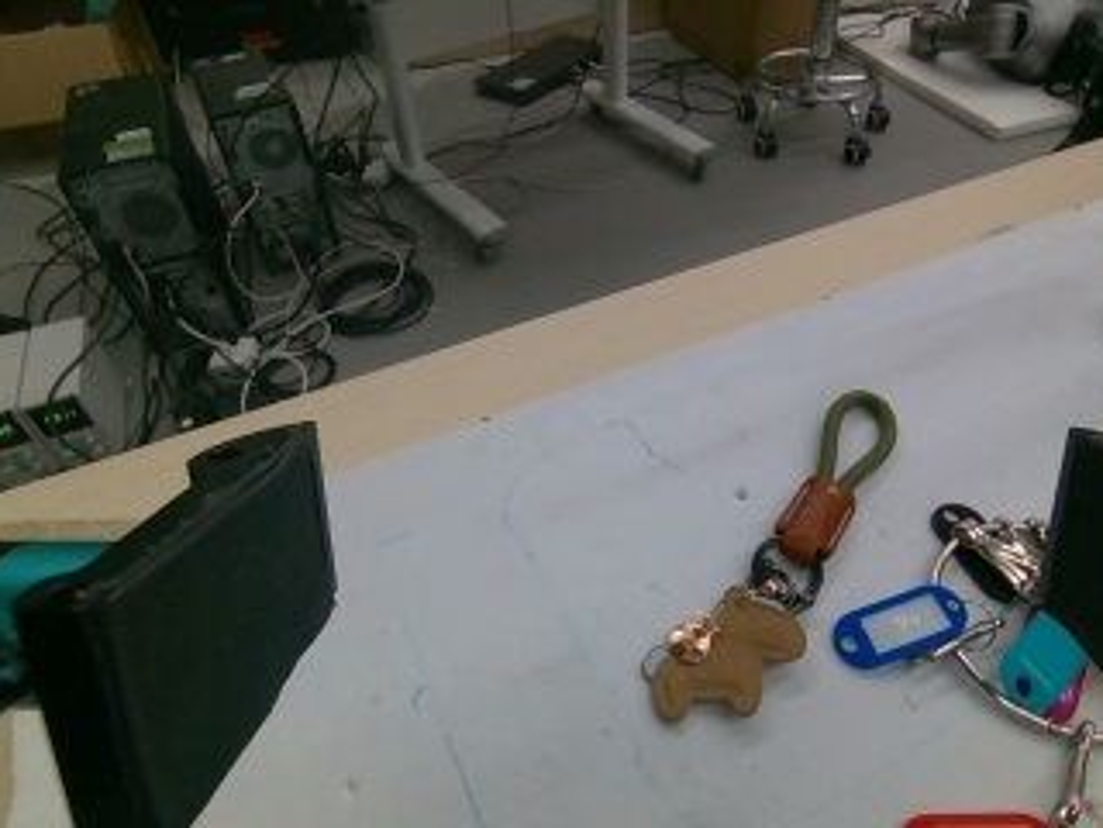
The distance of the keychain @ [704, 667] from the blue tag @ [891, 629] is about 3 in.
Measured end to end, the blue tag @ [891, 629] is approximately 2 in.
